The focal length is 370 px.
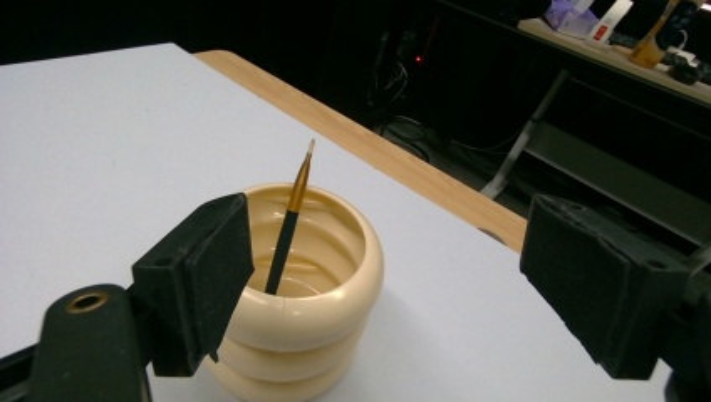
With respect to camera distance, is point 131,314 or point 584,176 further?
point 584,176

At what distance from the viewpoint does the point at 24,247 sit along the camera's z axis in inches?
10.25

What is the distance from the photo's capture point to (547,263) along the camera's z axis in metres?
0.091

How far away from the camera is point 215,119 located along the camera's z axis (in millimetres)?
427

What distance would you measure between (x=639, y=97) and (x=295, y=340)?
0.977 m

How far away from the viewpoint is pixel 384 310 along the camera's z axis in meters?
0.281

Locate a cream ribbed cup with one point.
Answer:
(295, 315)

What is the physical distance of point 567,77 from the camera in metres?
1.343

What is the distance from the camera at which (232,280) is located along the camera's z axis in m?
0.088

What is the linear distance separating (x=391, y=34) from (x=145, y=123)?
153.8 centimetres

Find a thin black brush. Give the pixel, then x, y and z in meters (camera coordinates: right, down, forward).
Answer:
[287, 225], at (-0.038, 0.013, 0.211)

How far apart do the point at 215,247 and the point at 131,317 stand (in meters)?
0.022

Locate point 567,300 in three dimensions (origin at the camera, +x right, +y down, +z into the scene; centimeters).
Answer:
(5.0, 2.3, 8.4)

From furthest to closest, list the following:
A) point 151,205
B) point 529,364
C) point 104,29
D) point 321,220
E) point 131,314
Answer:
point 104,29 → point 151,205 → point 529,364 → point 321,220 → point 131,314

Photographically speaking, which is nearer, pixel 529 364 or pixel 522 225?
pixel 529 364

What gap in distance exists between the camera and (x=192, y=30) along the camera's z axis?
1238 millimetres

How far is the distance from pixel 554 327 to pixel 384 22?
144.8 centimetres

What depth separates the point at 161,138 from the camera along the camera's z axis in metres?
0.382

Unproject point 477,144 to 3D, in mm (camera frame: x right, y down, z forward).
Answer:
(665, -309, 1960)
